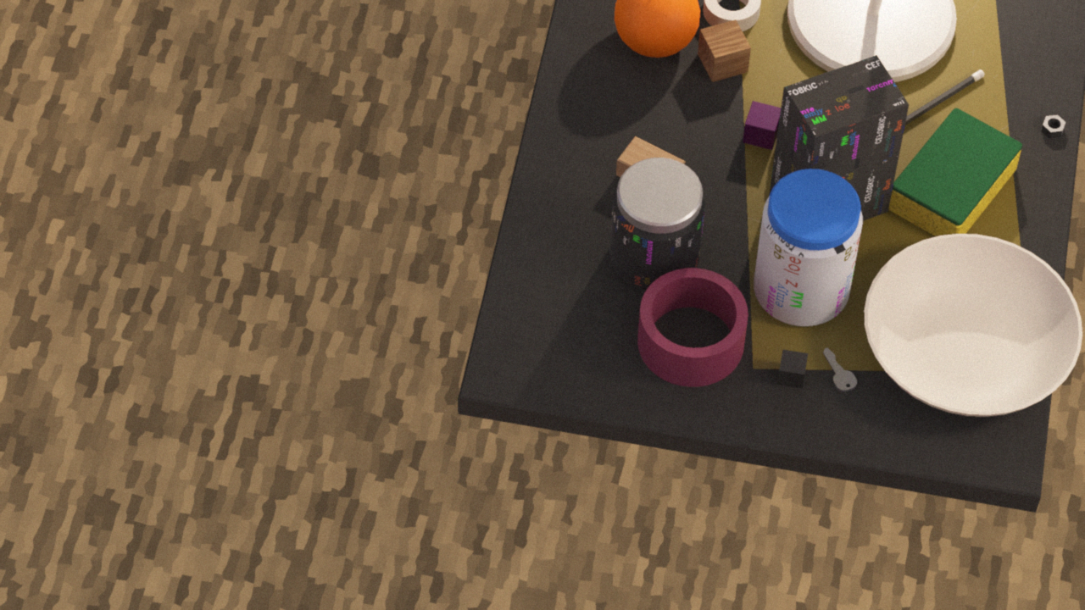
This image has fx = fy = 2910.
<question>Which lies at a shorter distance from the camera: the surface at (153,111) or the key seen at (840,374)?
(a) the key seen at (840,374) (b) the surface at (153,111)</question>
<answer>a</answer>
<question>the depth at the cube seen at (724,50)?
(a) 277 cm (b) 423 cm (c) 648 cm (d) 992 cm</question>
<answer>a</answer>
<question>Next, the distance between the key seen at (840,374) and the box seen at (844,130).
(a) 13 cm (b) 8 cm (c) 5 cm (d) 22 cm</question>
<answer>d</answer>
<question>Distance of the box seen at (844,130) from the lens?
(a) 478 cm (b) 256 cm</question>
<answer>b</answer>
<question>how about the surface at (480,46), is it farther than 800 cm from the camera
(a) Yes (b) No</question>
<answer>b</answer>
